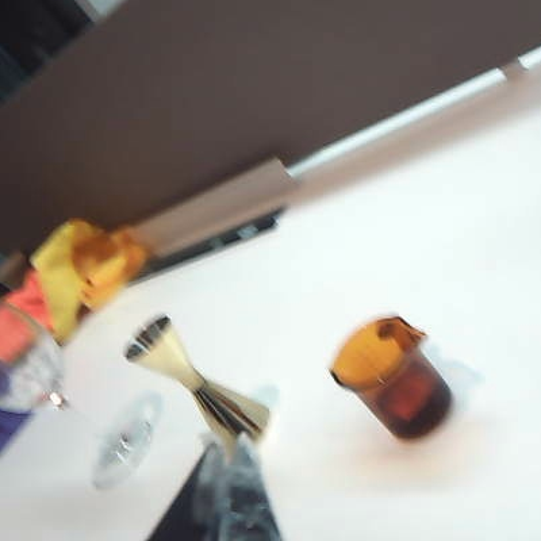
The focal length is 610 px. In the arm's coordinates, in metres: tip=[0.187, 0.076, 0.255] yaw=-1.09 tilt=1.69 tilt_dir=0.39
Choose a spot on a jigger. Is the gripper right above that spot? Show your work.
Jigger: pixel (192, 383)
Where the gripper would land: below the picture
Gap right in the picture ≈ -0.196 m
Gap up in the picture ≈ 0.316 m
Picture right, in the arm's axes = (cos(yaw), sin(yaw)) = (cos(-1.09), sin(-1.09)) = (0.462, -0.887)
Picture up, in the arm's axes = (-sin(yaw), cos(yaw)) = (0.887, 0.462)
Move = gap right · picture right + gap up · picture up = -0.196 · (0.462, -0.887) + 0.316 · (0.887, 0.462) = (0.190, 0.320) m
Goal = tip + move = (0.187, 0.076) + (0.190, 0.320) = (0.377, 0.396) m
Distance to move = √(0.190² + 0.320²) = 0.372 m
Lined up (within 0.02 m)? 0.372 ≥ 0.02, so no
